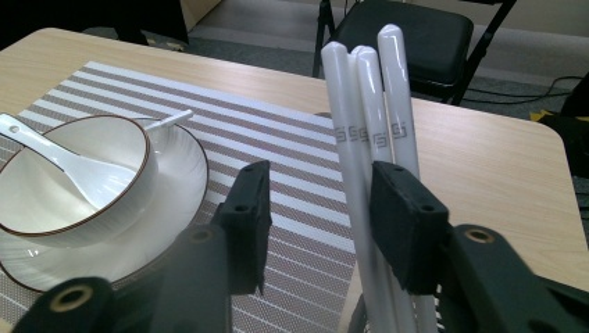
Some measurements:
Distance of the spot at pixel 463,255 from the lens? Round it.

6 cm

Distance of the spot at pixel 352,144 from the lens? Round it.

9 cm

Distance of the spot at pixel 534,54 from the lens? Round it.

139 cm

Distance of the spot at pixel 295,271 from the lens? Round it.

25 cm

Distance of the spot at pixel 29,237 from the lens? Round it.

20 cm

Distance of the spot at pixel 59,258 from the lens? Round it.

26 cm

